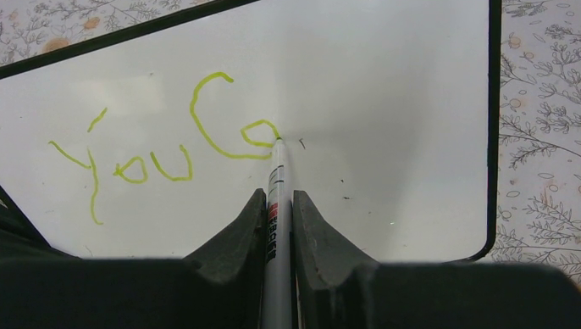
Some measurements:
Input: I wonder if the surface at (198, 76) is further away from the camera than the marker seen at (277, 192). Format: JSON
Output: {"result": true}
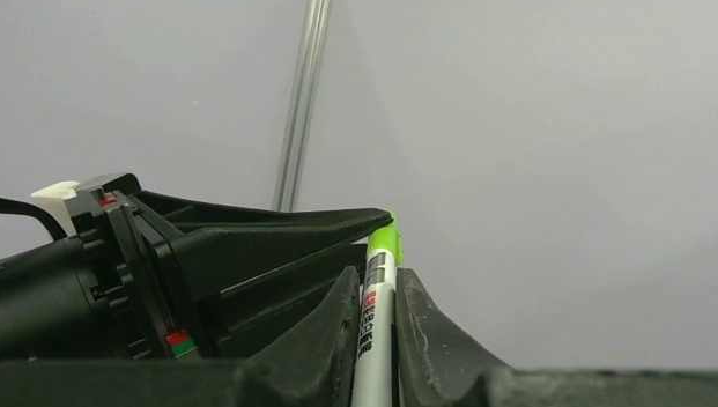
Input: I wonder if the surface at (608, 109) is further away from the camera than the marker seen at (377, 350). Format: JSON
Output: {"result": true}
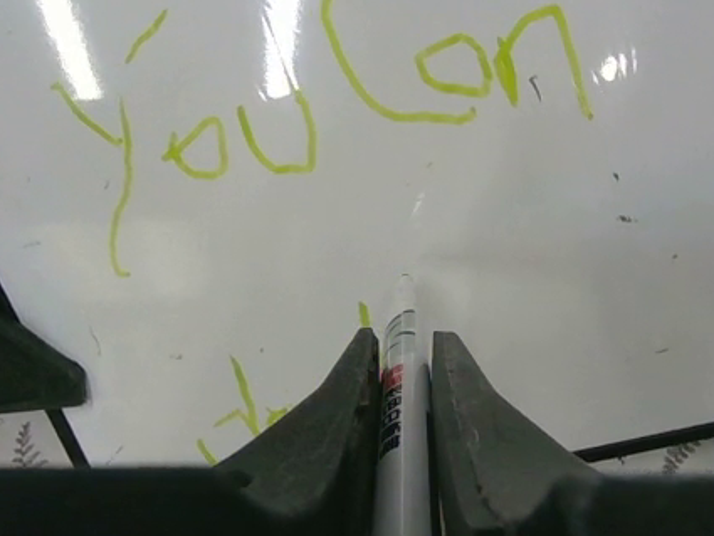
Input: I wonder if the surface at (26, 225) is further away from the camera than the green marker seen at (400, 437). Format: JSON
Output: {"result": true}
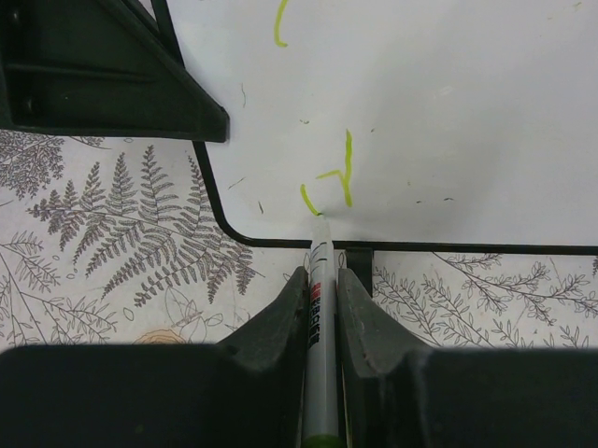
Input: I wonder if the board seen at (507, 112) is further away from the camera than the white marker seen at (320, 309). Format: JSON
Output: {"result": true}
